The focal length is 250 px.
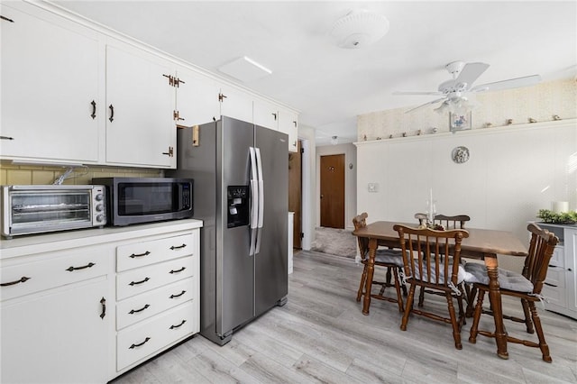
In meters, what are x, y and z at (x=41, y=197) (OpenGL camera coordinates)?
(-1.53, -0.04, -1.54)

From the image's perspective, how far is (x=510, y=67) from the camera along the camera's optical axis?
2539mm

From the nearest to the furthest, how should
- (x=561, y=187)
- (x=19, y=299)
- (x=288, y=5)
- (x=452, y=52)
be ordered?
(x=19, y=299) → (x=288, y=5) → (x=452, y=52) → (x=561, y=187)

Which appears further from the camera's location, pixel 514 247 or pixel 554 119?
pixel 554 119

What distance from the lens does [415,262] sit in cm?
224

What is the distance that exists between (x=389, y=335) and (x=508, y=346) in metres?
0.91

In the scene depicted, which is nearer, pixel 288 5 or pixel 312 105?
pixel 288 5

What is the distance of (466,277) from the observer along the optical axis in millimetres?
2037

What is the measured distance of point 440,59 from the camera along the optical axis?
2.35 m

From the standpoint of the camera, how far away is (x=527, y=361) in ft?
5.96

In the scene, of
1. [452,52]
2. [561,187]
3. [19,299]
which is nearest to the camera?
[19,299]

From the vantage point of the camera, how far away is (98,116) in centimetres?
188

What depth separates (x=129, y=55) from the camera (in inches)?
80.4

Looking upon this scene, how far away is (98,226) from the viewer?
1747mm

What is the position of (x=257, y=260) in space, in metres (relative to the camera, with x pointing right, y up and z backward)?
(-0.29, -0.63, -2.29)

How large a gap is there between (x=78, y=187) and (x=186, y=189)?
70cm

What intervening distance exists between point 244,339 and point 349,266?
2.35 meters

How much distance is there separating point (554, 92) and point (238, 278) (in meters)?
4.11

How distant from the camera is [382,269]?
3.88m

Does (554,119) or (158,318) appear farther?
(554,119)

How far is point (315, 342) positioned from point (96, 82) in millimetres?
2643

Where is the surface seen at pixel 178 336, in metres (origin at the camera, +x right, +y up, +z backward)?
(-0.86, -1.12, -1.93)

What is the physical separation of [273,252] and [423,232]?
1350 mm
